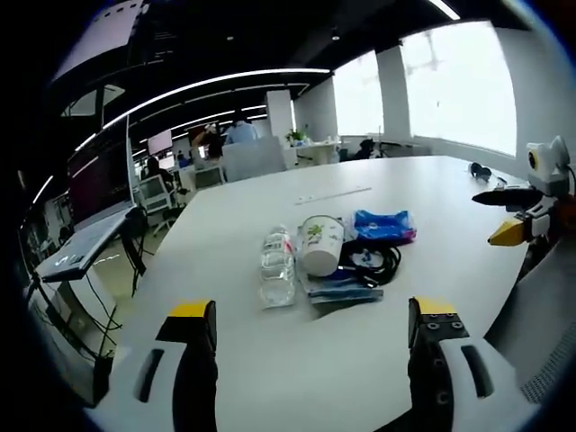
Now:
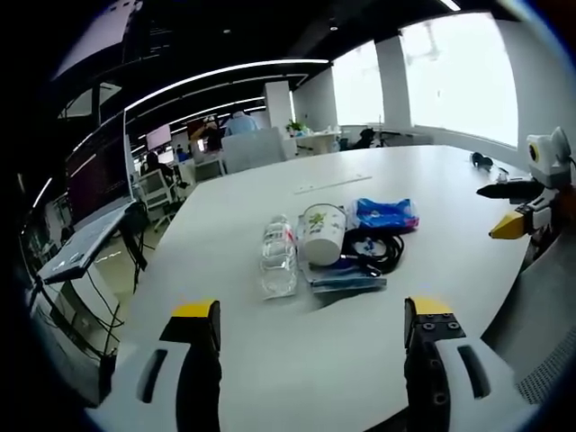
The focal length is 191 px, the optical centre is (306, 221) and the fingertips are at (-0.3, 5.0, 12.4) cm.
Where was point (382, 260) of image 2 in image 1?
[379, 271]
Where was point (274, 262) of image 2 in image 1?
[273, 272]
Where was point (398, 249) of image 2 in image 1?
[395, 261]
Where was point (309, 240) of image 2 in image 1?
[307, 252]
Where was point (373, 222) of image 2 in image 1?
[370, 234]
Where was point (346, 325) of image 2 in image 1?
[343, 334]
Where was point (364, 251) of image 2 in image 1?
[361, 262]
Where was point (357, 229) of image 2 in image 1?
[355, 240]
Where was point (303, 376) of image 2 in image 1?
[301, 384]
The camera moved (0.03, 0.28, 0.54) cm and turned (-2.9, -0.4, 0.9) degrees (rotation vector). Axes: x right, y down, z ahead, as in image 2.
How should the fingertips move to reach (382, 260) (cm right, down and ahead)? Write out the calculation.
Match in image 1: (379, 271)
Lens distortion: small
With the camera's turn undone = (379, 271) rotated by (2.9, 0.4, -0.9) degrees = (380, 260)
Disparity in x = 380 - 382 = -2 px, too small to triangulate
Depth by eye ≈ 26.8 cm
Right of the camera ≈ 11.6 cm
Down from the camera ≈ 5.9 cm
Offset = (right, down, depth) - fingertips = (11.6, 5.9, 26.8) - (-0.3, 5.0, 12.4) = (11.9, 0.9, 14.4) cm
Would closing now pinch that exact spot? no
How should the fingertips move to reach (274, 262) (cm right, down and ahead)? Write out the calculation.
Match in image 1: (273, 272)
Lens distortion: small
With the camera's turn undone = (273, 272) rotated by (2.9, 0.4, -0.9) degrees = (275, 262)
Disparity in x = 275 - 274 = 1 px, too small to triangulate
Depth by eye ≈ 25.5 cm
Right of the camera = (x - centre x) * depth / focal length = (274 - 306) * 25.5 / 191 = -4.3 cm
Down from the camera = (y - centre y) * depth / focal length = (262 - 221) * 25.5 / 191 = 5.5 cm
Offset = (right, down, depth) - fingertips = (-4.3, 5.5, 25.5) - (-0.3, 5.0, 12.4) = (-4.0, 0.5, 13.1) cm
Would closing now pinch that exact spot? no
